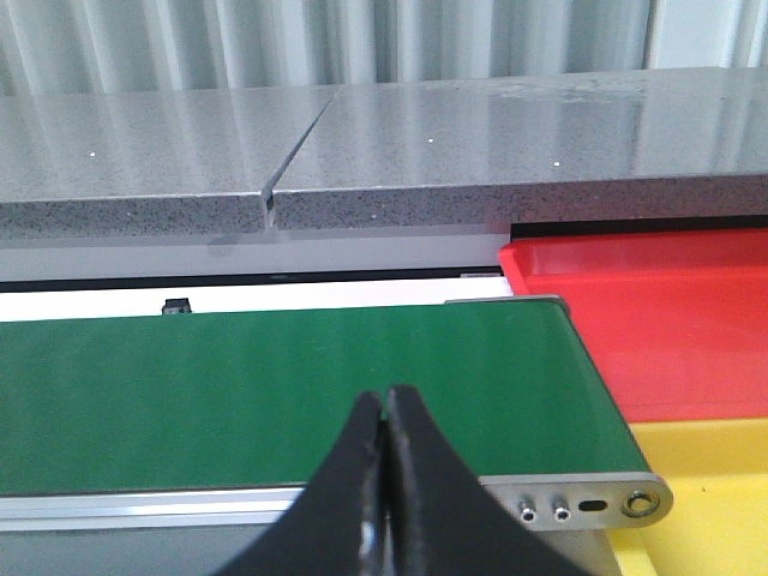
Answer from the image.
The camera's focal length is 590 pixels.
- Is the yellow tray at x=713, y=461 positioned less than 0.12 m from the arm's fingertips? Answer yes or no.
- no
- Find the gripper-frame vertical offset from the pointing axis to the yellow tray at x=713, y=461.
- down: 0.142 m
